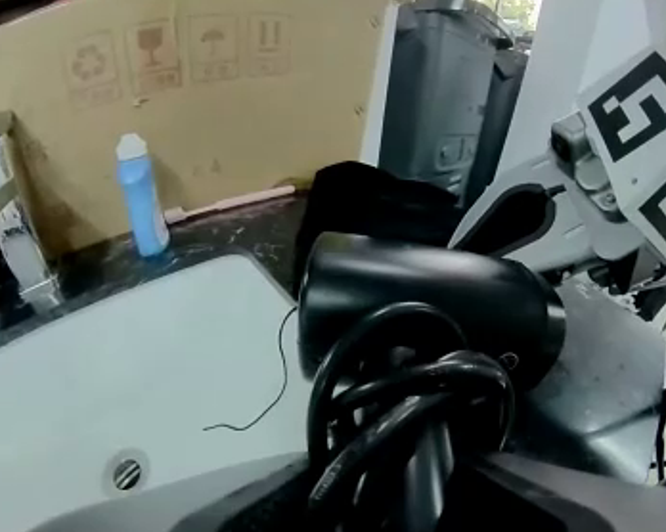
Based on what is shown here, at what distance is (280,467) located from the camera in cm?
8.7

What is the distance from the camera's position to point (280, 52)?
12.05 inches

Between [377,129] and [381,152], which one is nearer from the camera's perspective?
[377,129]

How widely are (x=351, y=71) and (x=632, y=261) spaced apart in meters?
0.389

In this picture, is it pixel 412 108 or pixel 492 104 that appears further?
pixel 492 104

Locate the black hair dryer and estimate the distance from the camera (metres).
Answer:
[427, 297], 0.115 metres

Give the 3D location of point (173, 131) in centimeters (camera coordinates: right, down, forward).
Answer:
(-17.6, -14.9, 30.1)

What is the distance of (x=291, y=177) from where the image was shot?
42.6cm

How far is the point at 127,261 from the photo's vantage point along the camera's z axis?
0.909 ft

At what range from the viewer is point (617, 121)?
0.099 meters

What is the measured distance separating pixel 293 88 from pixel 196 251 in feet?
0.742

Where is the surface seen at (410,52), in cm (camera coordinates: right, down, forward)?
(20.0, -63.8, 75.7)

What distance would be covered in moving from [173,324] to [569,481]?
0.267 meters

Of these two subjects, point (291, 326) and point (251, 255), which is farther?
point (251, 255)

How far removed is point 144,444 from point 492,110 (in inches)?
59.56

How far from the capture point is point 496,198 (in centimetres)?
19.5

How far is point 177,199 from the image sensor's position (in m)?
0.349

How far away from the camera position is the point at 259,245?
0.985ft
